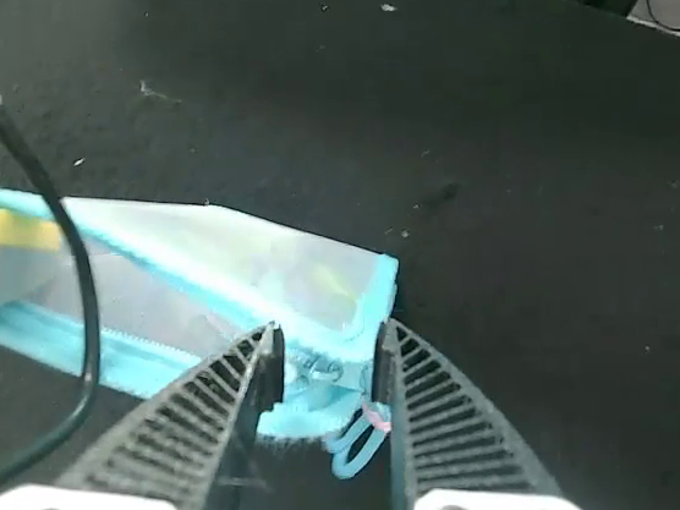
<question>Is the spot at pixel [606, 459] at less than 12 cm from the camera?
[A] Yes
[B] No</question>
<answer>[B] No</answer>
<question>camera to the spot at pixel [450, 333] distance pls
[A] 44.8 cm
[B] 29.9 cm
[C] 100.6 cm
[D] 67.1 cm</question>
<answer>[B] 29.9 cm</answer>
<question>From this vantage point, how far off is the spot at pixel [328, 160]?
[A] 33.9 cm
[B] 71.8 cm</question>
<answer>[A] 33.9 cm</answer>
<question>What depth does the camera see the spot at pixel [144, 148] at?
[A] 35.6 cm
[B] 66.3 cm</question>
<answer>[A] 35.6 cm</answer>
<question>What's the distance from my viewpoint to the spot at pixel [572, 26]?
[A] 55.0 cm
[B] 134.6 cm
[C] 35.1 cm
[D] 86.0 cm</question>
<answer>[C] 35.1 cm</answer>
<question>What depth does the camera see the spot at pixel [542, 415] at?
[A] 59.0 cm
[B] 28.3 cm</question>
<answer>[B] 28.3 cm</answer>
